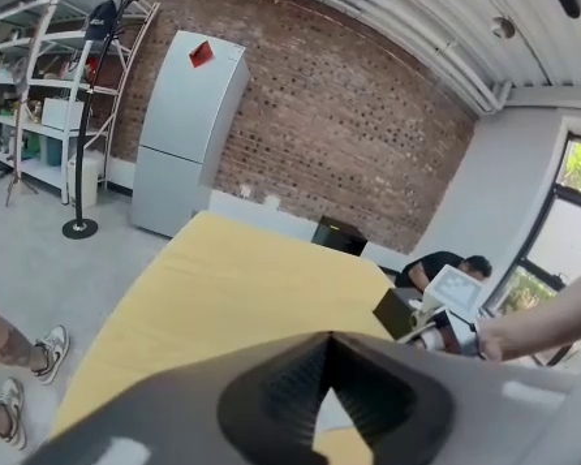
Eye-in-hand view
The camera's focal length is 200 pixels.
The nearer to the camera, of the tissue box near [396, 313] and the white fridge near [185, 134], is the tissue box.
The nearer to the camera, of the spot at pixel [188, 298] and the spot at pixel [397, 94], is the spot at pixel [188, 298].
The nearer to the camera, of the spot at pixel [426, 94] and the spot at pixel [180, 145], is the spot at pixel [180, 145].
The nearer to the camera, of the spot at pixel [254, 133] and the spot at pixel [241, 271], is the spot at pixel [241, 271].
